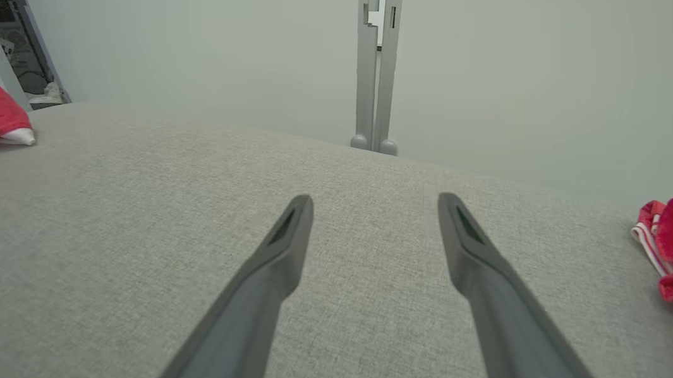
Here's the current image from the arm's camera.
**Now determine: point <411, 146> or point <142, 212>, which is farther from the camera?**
The more distant is point <411, 146>.

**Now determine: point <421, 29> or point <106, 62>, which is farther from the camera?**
The more distant is point <106, 62>.

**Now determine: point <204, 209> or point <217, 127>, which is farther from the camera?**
The more distant is point <217, 127>.

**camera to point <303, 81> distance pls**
It's about 68.9 cm away.

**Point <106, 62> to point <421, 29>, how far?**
Close to 85.8 cm.

